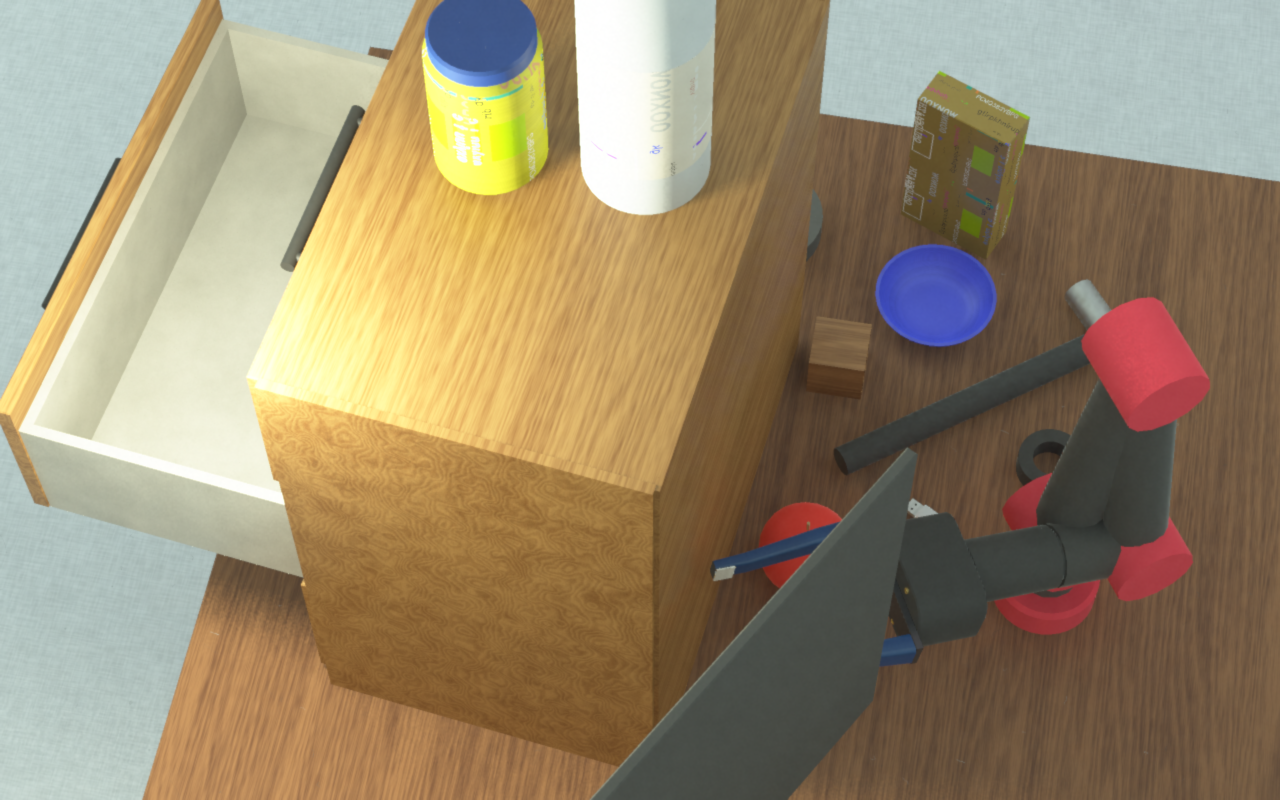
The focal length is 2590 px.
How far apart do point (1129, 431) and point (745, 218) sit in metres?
0.338

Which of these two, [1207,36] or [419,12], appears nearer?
[419,12]

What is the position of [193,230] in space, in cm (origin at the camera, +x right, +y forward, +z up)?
(-36.3, 210.7, 13.8)

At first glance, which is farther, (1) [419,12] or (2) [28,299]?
(2) [28,299]

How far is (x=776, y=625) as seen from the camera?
5.123 feet

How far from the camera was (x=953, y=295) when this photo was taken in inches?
89.05

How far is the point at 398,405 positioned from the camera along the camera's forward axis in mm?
1672

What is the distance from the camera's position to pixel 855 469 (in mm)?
2163

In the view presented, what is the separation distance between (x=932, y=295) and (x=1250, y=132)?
1.066 m

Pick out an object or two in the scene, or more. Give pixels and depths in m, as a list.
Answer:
- bowl (935, 295): 2.262 m
- block (838, 357): 2.180 m

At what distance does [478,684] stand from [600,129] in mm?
508

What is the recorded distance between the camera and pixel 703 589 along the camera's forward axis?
2.020 meters

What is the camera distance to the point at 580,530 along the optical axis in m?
1.712

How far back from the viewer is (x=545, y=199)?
5.754ft

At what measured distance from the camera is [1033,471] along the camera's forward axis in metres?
2.156

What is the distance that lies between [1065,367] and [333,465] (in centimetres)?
73.7

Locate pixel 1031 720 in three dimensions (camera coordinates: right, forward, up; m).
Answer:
(0.311, 2.063, -0.255)

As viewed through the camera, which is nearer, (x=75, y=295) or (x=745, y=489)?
(x=75, y=295)
